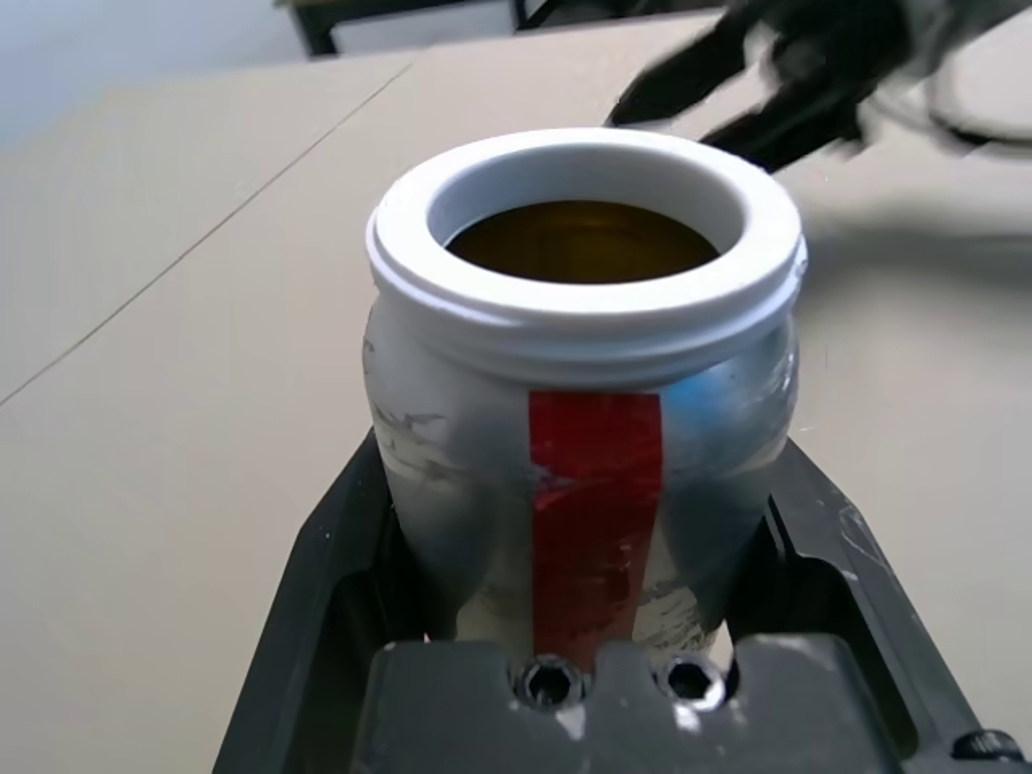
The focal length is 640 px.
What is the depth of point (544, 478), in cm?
6.6
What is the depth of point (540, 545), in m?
0.07
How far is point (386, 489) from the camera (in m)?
0.09
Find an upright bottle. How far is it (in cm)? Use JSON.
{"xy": [579, 468], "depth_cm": 6.5}
